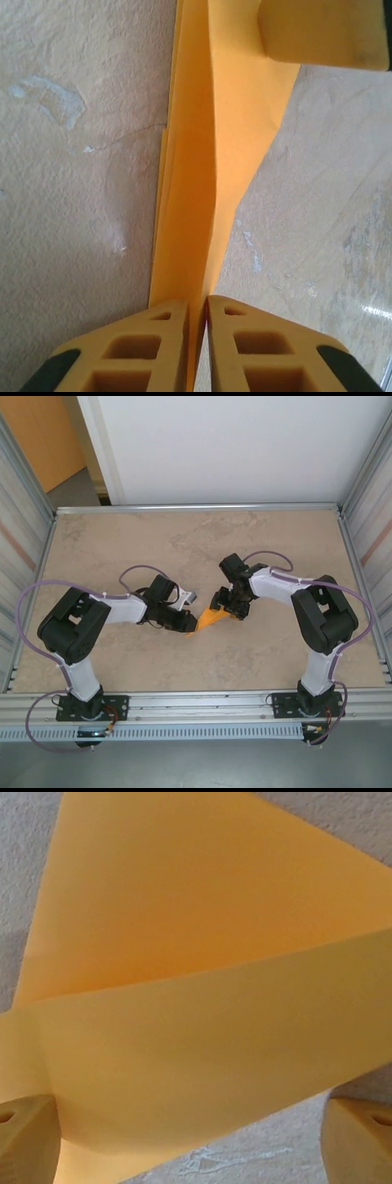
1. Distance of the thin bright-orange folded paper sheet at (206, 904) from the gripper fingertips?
45 mm
